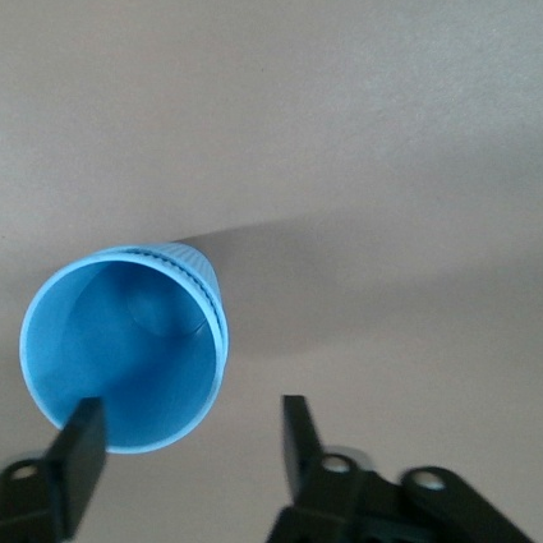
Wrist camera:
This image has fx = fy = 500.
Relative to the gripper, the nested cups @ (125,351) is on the left.
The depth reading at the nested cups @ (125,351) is 26.6 cm.
